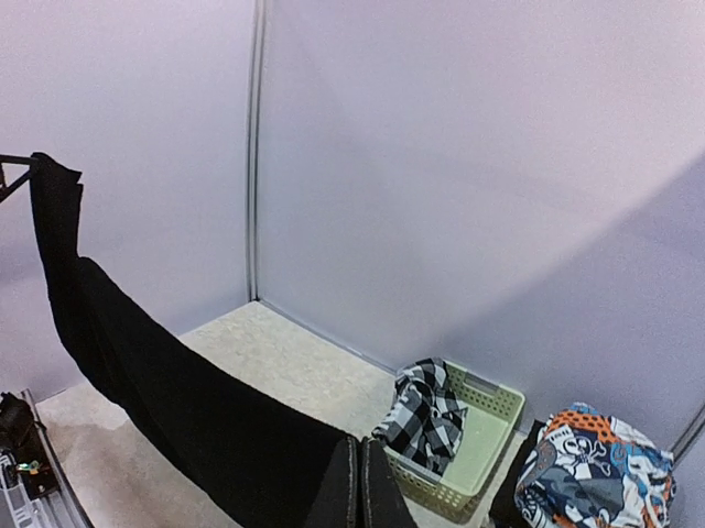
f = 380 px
Less than 9.6 inches from the camera: is that where the surface at (578, 336) is?
no
Which sits in front relative to the camera, the surface at (445, 281) or the surface at (511, 141)?
the surface at (511, 141)
Tell me how far into the scene the surface at (610, 173) sits, measured from the camera. [inches] Round it. Write numbers in words.
twenty inches
How far into the scene is the surface at (346, 314), counting from the camera (inches)? Round it. Write numbers in words.
thirty-seven inches
closer one? the surface at (418, 57) / the surface at (614, 241)
the surface at (614, 241)
Taking depth into account, what's the distance between the surface at (346, 314) and the surface at (511, 141) (inches)? Round it. Write numbers in words.
twenty-two inches
What's the spatial distance between the surface at (610, 173) and the surface at (418, 57) (inches)? Round it. Write numbers in words.
sixteen inches
